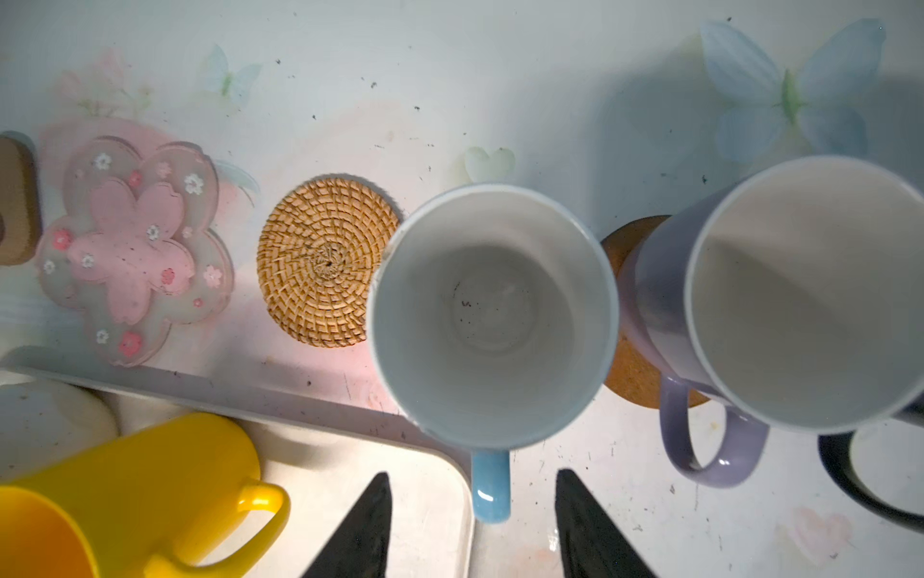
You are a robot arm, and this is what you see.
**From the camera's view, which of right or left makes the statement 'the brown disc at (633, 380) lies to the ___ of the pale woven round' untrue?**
Left.

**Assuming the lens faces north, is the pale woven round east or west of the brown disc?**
West.

